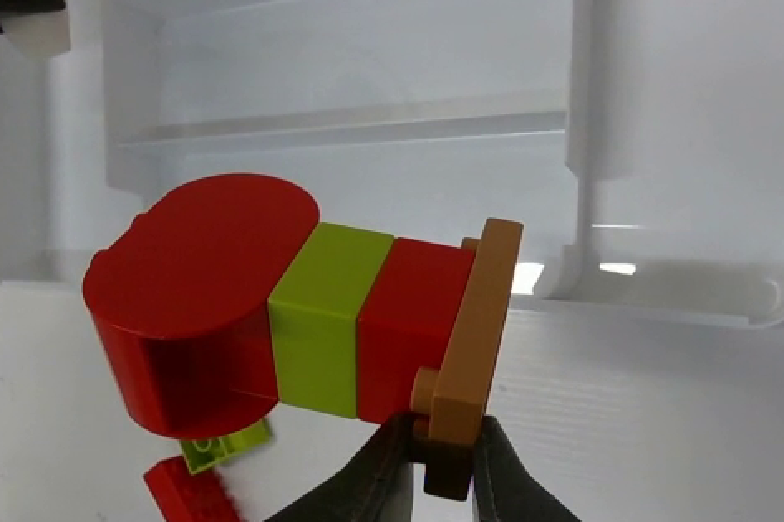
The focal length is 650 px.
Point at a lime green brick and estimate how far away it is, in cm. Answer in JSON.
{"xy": [315, 302], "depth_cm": 13.3}
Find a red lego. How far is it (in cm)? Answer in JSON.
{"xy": [198, 509], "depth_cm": 37.3}
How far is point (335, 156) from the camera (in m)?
0.345
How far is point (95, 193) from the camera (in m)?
0.415
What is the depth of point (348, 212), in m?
0.344
